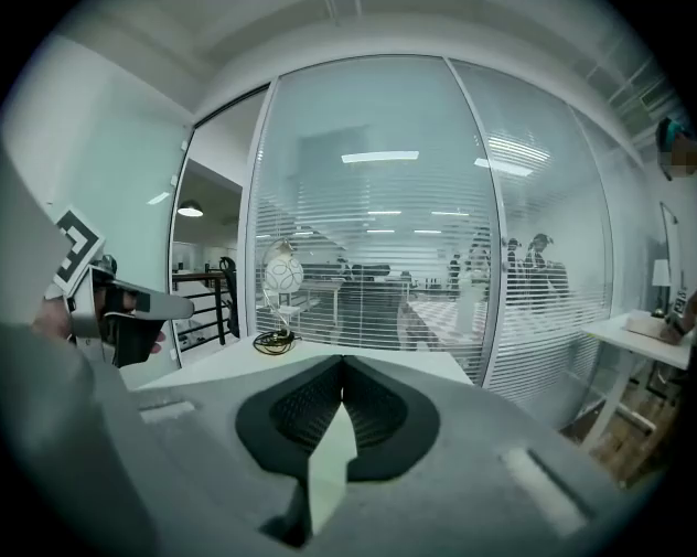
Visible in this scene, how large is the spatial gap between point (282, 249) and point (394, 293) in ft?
1.354

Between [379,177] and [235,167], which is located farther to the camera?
[235,167]

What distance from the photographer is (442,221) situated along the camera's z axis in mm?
536

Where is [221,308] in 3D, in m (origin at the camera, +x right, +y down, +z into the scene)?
(-1.462, 0.346, 1.634)

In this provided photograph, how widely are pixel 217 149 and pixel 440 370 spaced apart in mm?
2458

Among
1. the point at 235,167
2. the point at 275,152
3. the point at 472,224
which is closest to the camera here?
the point at 472,224

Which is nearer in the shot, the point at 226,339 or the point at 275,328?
the point at 275,328

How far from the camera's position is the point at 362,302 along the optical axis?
2.000 feet

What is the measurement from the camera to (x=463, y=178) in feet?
1.653

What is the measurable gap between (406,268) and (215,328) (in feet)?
7.060

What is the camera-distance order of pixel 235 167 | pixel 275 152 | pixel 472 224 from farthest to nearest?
pixel 235 167 > pixel 275 152 > pixel 472 224

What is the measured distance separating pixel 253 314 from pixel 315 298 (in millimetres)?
332

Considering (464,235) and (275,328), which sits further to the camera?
(275,328)

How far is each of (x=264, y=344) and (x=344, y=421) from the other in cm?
39.2

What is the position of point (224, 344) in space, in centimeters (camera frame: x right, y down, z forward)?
(-145.3, 78.0, 162.2)

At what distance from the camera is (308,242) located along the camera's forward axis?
64.2 cm

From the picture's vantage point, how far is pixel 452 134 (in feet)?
1.616

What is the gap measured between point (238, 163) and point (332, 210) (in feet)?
6.319

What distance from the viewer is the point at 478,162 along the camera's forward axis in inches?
18.98

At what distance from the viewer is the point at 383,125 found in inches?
21.73

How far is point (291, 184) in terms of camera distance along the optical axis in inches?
25.57

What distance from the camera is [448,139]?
50.0cm

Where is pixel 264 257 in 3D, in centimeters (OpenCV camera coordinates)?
(-36.6, -9.0, 67.6)
